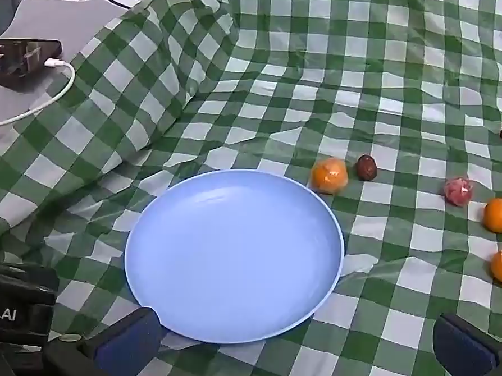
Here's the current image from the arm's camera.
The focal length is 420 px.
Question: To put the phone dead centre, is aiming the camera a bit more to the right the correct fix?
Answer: no

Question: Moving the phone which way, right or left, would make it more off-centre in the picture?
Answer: left

